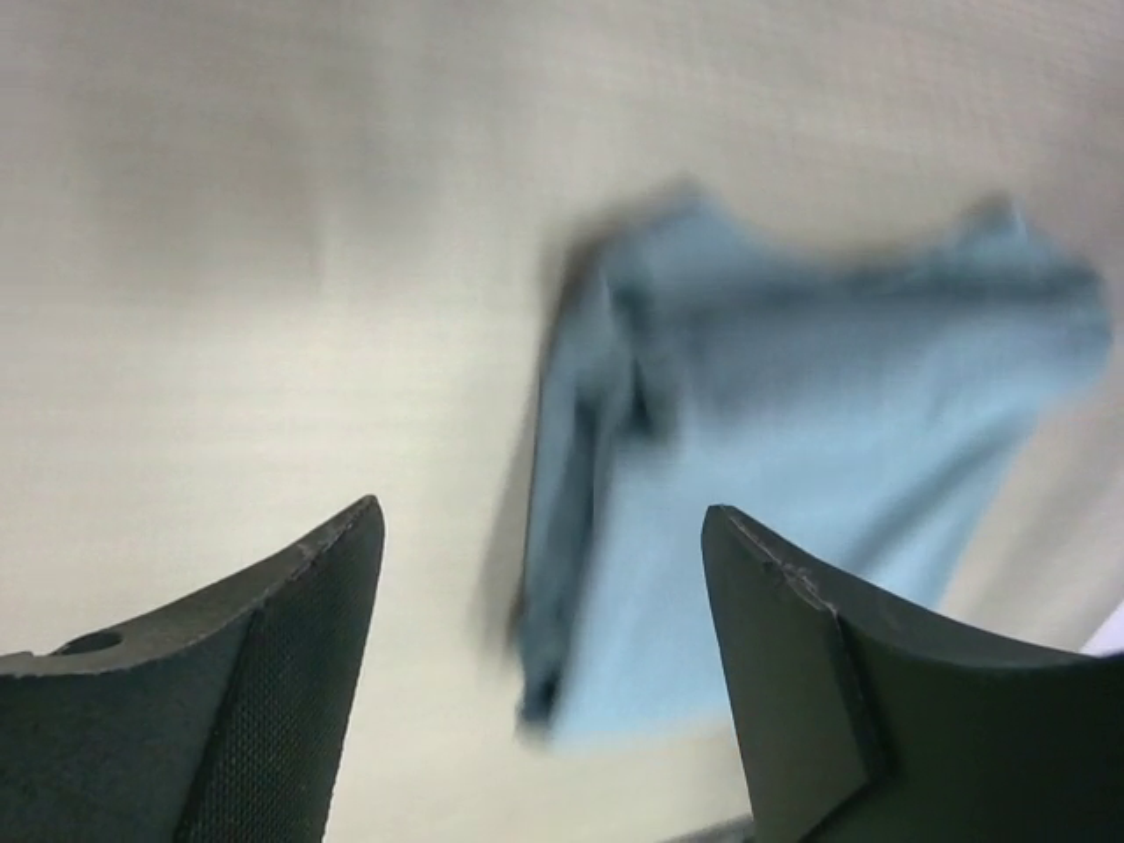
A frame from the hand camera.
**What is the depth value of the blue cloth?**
Somewhere near 10.0 inches.

